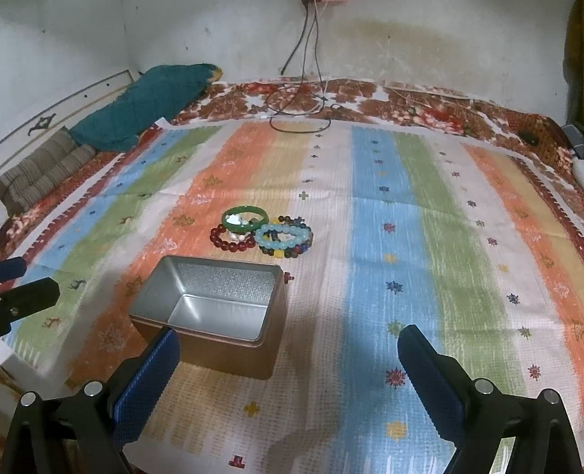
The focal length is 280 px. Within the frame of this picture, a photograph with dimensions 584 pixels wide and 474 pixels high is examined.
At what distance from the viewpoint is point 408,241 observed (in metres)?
0.39

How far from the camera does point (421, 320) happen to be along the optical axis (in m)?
0.28

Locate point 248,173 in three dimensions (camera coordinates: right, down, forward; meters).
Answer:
(-0.089, -0.132, 0.558)

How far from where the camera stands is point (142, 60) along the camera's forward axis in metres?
1.05

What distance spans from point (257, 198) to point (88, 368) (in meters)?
0.38

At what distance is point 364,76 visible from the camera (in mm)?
964

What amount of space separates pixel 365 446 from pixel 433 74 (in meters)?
1.21

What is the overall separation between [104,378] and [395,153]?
71.0 centimetres

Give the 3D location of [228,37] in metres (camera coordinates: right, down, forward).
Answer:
(-0.277, -0.882, 0.950)

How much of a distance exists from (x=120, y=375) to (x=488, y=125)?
1.13 m

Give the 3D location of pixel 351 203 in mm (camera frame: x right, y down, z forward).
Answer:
(96, -55, 441)

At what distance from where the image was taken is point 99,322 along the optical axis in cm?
28.2

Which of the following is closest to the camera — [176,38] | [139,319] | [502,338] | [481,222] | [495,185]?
[139,319]

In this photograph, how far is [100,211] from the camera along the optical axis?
50.1cm

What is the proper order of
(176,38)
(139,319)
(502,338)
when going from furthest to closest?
(176,38)
(502,338)
(139,319)

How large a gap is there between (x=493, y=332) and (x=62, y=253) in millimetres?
719

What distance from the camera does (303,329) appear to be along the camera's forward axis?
11.39 inches

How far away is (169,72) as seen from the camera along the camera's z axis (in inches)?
37.96

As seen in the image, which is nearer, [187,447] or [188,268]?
[187,447]

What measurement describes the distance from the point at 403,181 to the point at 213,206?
0.37m

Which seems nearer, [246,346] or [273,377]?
[246,346]

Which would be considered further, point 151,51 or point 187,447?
point 151,51

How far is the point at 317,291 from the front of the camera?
0.33 metres
